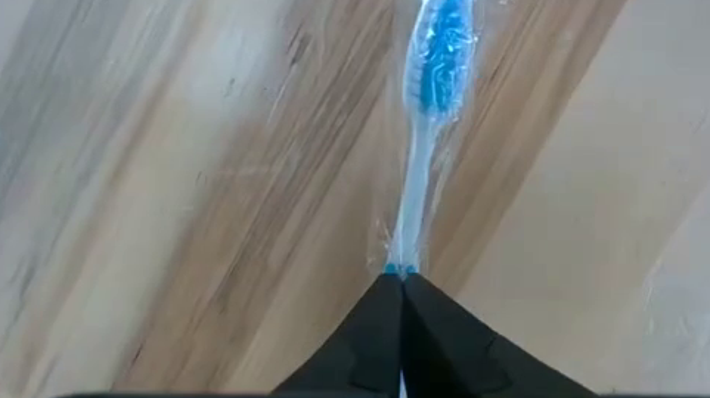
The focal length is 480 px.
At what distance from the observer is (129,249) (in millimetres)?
123

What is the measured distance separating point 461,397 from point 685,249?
0.099 meters

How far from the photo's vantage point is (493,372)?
0.204ft

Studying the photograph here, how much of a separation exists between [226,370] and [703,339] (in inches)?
5.13

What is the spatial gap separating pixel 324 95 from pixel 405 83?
0.067 ft

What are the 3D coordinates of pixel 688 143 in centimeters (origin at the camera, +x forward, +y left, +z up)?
(12.3, -8.7, 1.4)

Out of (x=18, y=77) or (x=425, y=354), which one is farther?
(x=18, y=77)

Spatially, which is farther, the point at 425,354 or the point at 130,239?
the point at 130,239

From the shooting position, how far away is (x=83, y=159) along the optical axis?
0.121 metres

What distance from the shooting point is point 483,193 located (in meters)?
0.123

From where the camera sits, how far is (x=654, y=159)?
123mm

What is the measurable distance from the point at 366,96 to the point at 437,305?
0.190 feet

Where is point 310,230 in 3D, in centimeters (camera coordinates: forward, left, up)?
(12.4, 1.1, -0.8)

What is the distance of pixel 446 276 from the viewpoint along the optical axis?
0.125 m

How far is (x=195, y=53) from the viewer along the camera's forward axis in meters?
0.119

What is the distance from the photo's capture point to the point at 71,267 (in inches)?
4.87

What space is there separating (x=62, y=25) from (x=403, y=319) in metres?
0.108

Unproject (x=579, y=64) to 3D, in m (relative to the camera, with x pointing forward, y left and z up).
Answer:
(0.120, -0.057, 0.034)

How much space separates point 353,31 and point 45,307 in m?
0.107

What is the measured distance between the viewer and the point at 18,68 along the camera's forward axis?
0.118m
